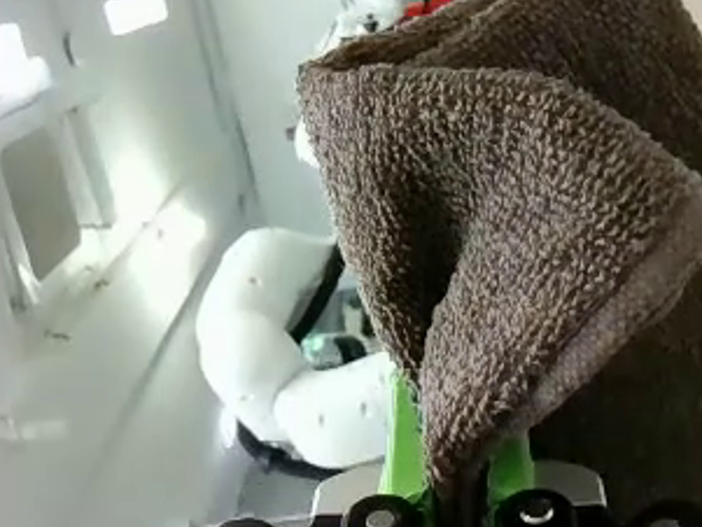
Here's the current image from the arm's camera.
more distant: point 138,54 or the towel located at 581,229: point 138,54
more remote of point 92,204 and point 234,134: point 234,134
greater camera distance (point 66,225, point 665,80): point 66,225
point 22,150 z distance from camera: 3.0 m
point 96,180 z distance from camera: 3.6 m
